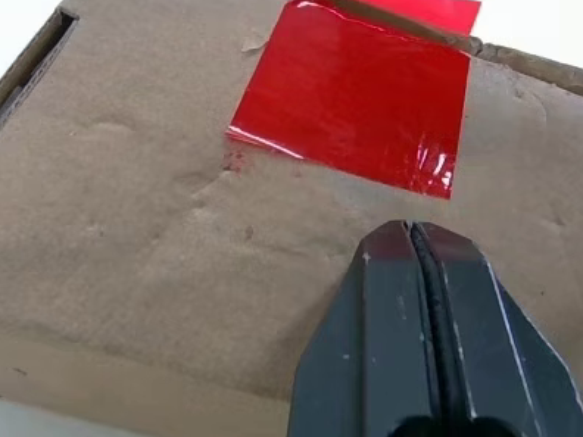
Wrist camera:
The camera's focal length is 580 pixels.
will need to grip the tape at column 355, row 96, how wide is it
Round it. I'd say 4 centimetres.
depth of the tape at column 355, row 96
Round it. Maybe 12 centimetres.
